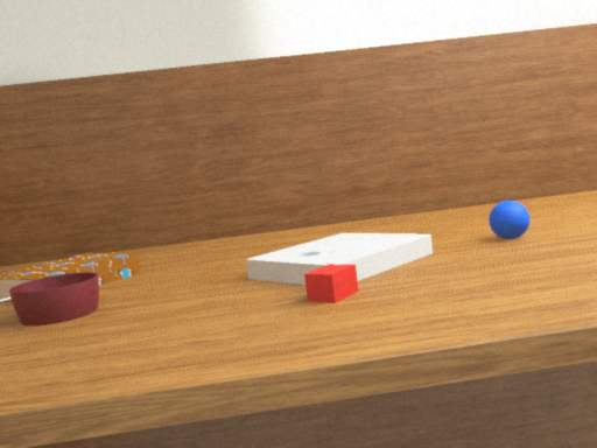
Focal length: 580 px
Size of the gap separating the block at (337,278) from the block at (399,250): 0.009 metres
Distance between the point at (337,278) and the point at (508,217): 0.337 metres
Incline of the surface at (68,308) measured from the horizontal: 79°
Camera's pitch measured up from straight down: 83°
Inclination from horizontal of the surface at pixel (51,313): 78°
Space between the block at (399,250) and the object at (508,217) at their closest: 0.101 metres
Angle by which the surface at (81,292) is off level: 86°
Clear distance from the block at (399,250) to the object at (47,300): 0.190 metres
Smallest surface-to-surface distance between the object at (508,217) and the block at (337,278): 0.294 metres
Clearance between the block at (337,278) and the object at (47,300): 0.261 metres
